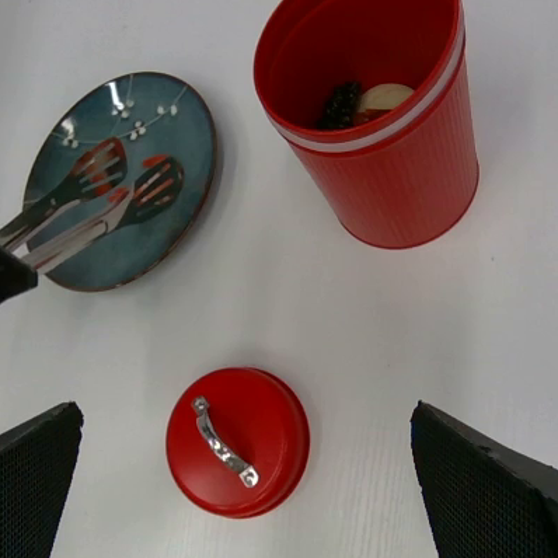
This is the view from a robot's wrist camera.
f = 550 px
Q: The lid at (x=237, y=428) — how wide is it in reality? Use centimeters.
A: 10.7 cm
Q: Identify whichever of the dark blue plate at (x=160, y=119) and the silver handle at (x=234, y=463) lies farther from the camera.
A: The dark blue plate
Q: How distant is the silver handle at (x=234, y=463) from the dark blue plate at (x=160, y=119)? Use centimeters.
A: 31.7 cm
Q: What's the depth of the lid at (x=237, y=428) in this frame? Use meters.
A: 0.388 m
